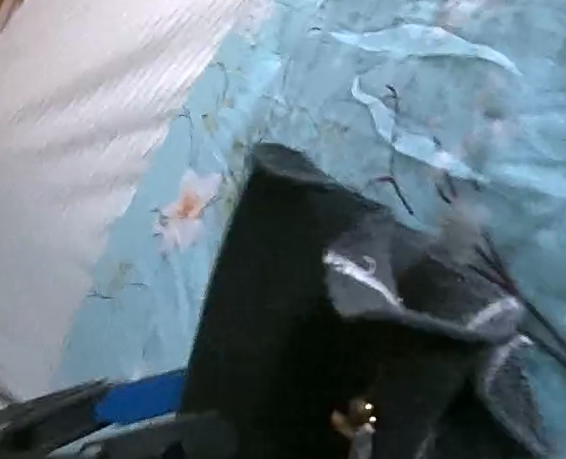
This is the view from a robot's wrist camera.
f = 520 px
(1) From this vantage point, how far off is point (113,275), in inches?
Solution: 26.8 in
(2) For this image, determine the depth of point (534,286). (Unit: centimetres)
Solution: 10.1 cm
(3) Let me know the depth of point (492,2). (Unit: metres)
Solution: 0.177 m
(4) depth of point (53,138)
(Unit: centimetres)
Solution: 63.7 cm
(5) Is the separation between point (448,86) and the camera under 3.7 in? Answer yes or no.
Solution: no
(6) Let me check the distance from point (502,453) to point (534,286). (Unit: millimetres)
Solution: 41 mm
